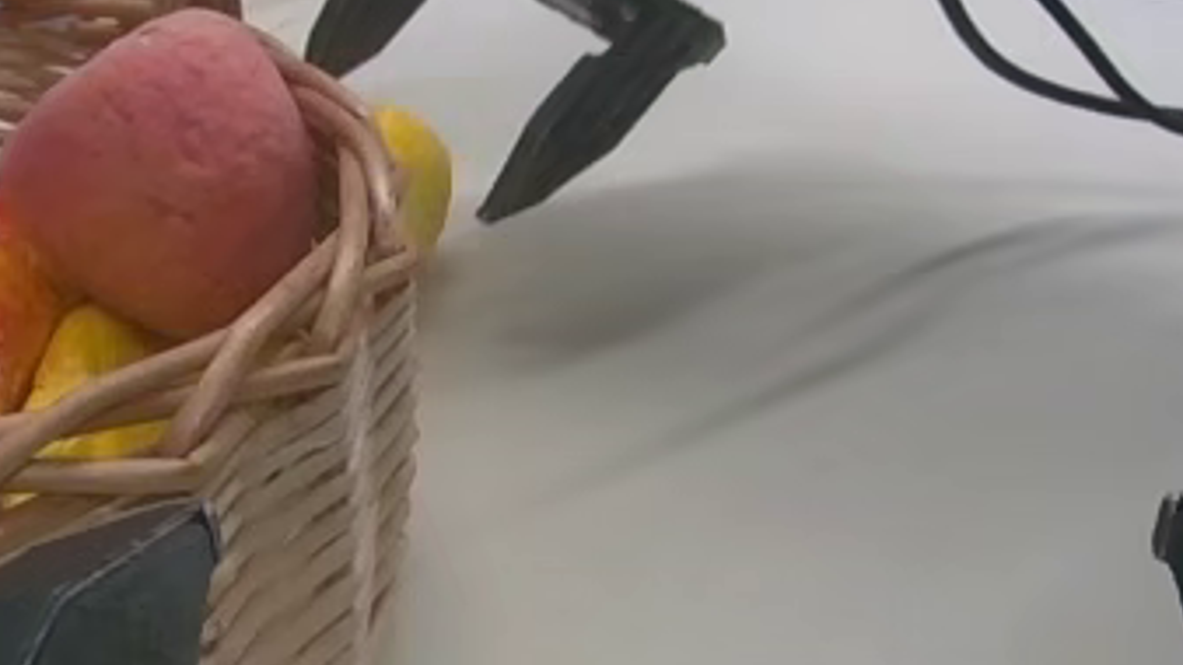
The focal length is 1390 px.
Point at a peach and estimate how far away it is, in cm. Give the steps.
Location: (159, 176)
Endpoints: (56, 276), (285, 82)
Apparent span = sqrt((285 - 56)^2 + (276 - 82)^2) = 300 px
Real span: about 5.6 cm
Depth = focal length * real span / apparent span = 1390 * 5.6 / 300 = 25.9 cm
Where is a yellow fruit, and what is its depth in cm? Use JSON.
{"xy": [421, 159], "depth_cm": 37.2}
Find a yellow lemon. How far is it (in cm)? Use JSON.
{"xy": [96, 327], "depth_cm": 25.0}
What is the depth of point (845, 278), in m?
0.422
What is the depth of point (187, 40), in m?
0.257
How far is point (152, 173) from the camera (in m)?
0.245
